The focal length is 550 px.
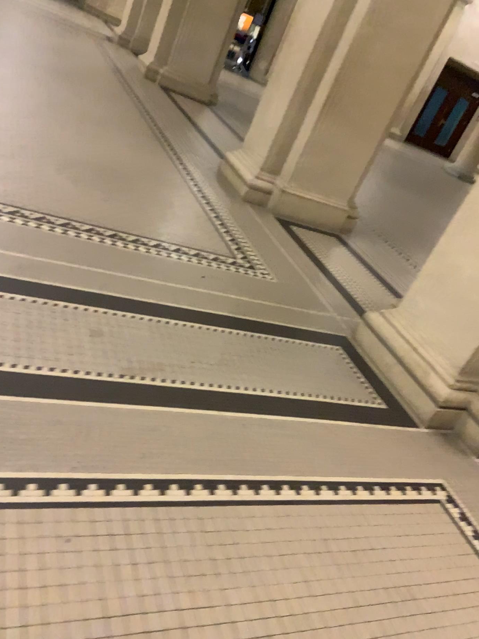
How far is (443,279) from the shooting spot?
268 centimetres

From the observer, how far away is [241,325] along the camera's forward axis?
2728mm

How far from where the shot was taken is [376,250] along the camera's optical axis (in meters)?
4.98

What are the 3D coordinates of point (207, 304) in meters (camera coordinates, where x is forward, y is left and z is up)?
(2.77, 0.16, 0.07)

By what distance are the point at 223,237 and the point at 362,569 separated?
2.43 meters

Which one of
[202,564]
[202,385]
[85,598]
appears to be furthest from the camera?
[202,385]

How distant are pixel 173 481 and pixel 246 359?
0.89 metres

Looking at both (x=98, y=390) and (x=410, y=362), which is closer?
(x=98, y=390)

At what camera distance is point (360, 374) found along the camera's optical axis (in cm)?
279

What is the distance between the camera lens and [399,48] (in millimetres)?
4218

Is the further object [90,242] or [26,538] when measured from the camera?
[90,242]

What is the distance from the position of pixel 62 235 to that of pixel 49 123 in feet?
6.29

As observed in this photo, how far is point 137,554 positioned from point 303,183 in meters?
3.71

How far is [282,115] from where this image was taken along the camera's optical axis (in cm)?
444

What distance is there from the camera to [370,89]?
14.1 feet

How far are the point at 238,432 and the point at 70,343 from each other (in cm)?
70

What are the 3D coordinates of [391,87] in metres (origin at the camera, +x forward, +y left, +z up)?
(4.44, -1.23, 1.89)

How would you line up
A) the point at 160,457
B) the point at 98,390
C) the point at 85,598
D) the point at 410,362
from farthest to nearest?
the point at 410,362
the point at 98,390
the point at 160,457
the point at 85,598

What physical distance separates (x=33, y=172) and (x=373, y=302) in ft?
7.69

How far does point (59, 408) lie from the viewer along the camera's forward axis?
1.75 m

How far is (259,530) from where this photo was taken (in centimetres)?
166

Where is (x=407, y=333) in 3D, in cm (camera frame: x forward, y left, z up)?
(284, -86, -7)
